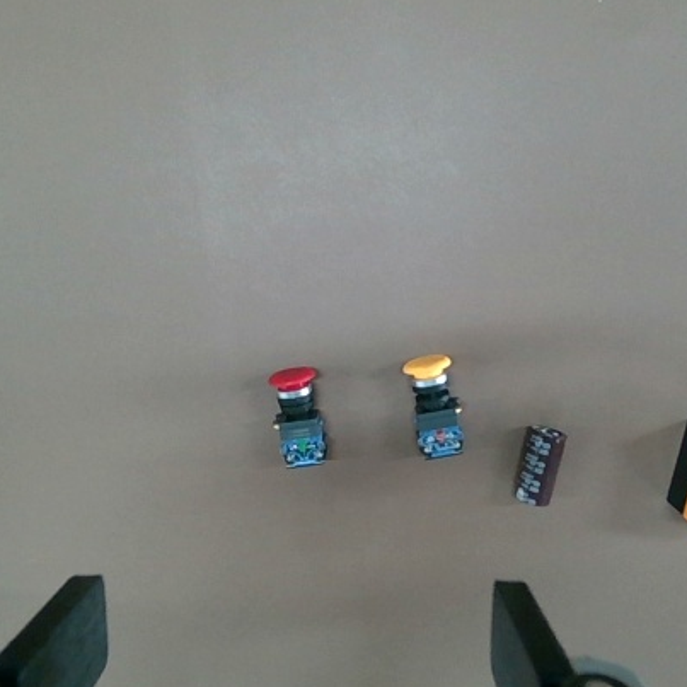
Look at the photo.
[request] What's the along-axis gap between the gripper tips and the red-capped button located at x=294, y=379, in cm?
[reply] ~36.7 centimeters
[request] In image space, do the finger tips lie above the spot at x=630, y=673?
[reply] Yes
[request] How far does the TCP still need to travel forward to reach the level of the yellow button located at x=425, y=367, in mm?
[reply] ~360 millimeters
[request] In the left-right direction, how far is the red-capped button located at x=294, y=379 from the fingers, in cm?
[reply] Left: 2.9 centimeters
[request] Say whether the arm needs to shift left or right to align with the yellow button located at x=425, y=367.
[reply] Right
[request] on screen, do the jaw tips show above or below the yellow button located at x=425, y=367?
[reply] Below
